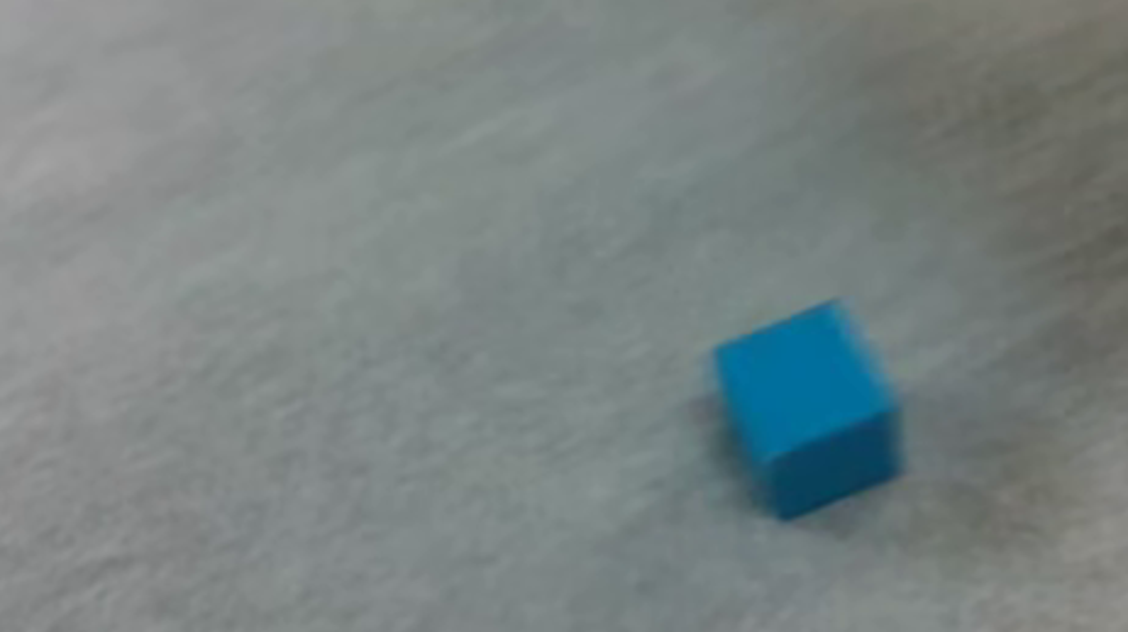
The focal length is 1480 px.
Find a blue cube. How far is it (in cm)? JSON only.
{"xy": [806, 411], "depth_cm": 34.8}
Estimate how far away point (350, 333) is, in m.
0.401
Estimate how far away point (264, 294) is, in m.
0.408
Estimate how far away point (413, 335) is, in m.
0.399
